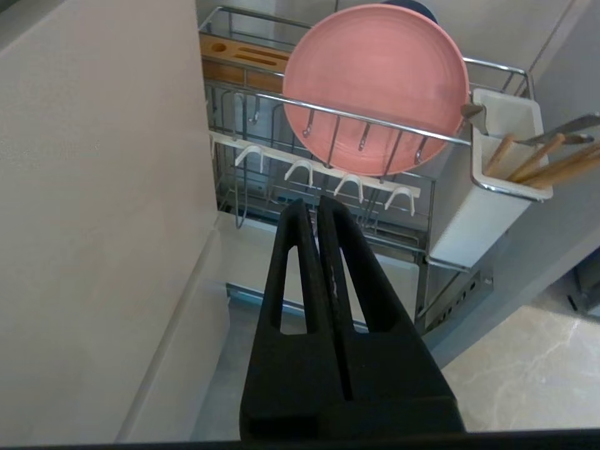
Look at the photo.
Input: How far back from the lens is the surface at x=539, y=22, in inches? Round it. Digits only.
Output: 23
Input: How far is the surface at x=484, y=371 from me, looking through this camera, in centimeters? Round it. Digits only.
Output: 88
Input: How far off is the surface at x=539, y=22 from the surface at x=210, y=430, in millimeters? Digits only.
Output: 880
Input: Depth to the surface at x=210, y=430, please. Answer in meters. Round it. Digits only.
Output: 0.78
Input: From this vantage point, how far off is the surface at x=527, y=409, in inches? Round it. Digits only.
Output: 33
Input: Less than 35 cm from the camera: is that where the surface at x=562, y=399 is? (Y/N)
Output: N.
